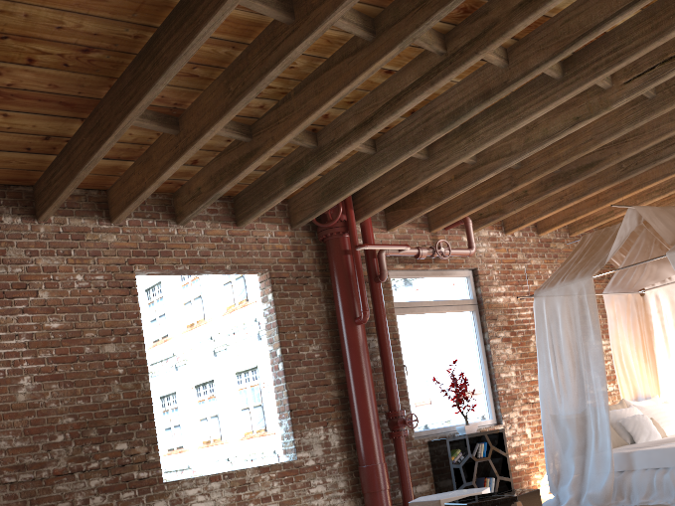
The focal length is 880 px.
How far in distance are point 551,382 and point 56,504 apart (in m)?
4.45

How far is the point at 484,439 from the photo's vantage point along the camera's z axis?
9.01 m

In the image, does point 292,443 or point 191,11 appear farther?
point 292,443

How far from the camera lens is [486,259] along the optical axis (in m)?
10.1

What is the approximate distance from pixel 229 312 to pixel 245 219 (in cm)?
2362

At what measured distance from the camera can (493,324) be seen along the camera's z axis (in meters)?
9.88

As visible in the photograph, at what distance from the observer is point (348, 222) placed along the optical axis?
27.9 ft

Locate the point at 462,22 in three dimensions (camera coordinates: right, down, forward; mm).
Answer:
(810, -1481, 5843)

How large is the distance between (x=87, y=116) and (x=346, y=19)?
6.66 ft

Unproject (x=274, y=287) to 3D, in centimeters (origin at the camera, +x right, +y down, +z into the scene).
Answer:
(-58, 33, 839)

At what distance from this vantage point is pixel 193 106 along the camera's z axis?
6.38 m

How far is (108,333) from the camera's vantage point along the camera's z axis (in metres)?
7.40

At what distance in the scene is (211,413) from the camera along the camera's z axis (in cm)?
3276

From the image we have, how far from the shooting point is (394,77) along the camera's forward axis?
21.1ft

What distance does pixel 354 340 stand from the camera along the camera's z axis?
8379mm

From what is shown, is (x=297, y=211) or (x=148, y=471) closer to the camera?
(x=148, y=471)

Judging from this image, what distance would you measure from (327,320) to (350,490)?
167cm

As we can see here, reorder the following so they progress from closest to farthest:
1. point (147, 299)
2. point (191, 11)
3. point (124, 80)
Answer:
1. point (191, 11)
2. point (124, 80)
3. point (147, 299)

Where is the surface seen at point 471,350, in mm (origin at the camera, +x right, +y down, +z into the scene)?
(1503, 1086, 9716)

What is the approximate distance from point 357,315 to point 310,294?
508mm

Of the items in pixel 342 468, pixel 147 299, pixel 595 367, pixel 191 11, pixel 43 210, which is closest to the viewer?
pixel 191 11

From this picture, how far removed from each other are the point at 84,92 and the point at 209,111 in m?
0.78

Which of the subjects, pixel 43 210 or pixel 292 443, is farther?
pixel 292 443
